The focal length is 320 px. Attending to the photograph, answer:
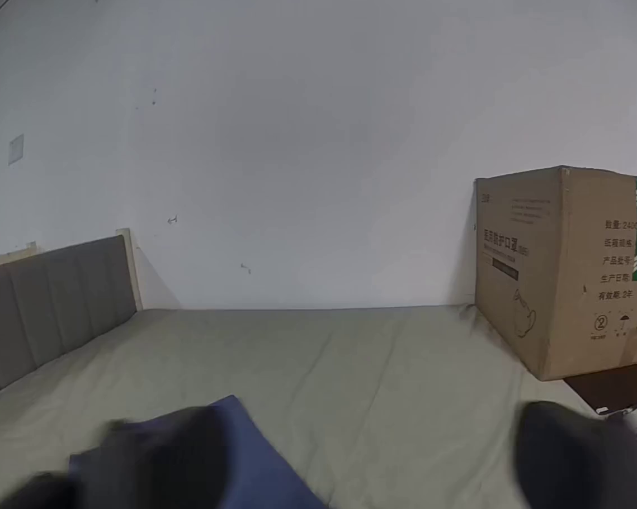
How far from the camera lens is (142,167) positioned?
4.297ft

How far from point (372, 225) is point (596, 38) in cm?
135.6

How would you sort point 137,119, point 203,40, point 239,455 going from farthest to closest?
point 137,119, point 203,40, point 239,455

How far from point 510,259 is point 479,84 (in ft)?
2.308

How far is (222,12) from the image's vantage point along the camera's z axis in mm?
1134

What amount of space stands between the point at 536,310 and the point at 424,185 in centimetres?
63.8

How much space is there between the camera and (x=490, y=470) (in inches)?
14.47

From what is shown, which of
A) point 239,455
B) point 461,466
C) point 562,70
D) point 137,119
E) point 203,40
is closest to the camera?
point 461,466

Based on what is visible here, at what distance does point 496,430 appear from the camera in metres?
0.457

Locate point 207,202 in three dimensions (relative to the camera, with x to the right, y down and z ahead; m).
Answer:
(-0.468, -0.216, 1.281)

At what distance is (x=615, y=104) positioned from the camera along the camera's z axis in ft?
2.797

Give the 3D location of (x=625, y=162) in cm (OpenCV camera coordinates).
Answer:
(129.5, -42.5, 89.1)

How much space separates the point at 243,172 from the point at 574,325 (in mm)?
1210

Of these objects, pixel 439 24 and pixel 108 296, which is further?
pixel 108 296

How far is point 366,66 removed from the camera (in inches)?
42.18

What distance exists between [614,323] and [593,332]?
6.7 cm

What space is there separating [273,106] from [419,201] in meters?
0.676

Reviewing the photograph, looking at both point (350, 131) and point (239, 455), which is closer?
point (239, 455)

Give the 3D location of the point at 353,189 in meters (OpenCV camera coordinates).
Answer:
(0.126, -0.245, 1.168)

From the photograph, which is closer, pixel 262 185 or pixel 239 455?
pixel 239 455

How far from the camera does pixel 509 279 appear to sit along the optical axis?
0.805 m

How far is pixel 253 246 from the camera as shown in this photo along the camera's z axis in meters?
1.277

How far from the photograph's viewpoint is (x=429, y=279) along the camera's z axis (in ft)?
3.853
